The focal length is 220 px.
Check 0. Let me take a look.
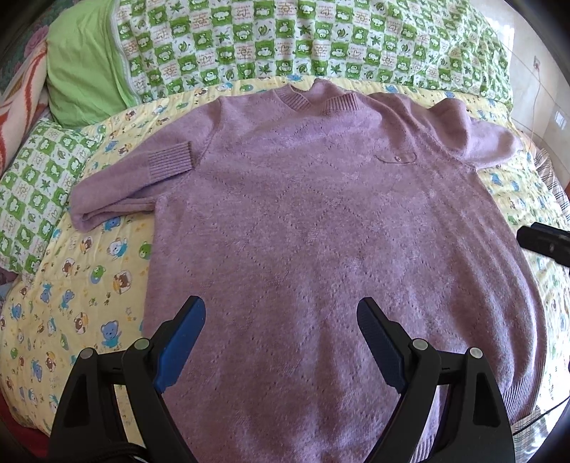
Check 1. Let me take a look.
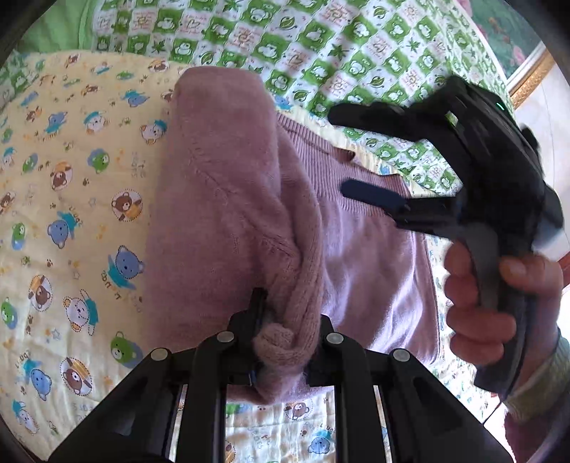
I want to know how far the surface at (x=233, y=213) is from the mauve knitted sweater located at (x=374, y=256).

Roughly 18.1 cm

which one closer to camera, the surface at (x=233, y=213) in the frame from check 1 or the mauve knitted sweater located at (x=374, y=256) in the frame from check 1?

The surface at (x=233, y=213) in the frame from check 1

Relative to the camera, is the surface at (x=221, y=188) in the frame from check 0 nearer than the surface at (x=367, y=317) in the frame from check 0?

No

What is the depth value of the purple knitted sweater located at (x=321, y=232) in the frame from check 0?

Roughly 23.6 cm

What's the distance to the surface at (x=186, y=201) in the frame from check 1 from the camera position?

Roughly 12.9 cm

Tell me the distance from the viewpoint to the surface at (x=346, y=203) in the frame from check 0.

Roughly 25.3 cm

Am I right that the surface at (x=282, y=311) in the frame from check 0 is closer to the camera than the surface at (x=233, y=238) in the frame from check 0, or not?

Yes

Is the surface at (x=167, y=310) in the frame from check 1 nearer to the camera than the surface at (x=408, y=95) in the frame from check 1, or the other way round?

The surface at (x=167, y=310) in the frame from check 1

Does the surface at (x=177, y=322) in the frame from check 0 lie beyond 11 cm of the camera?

No

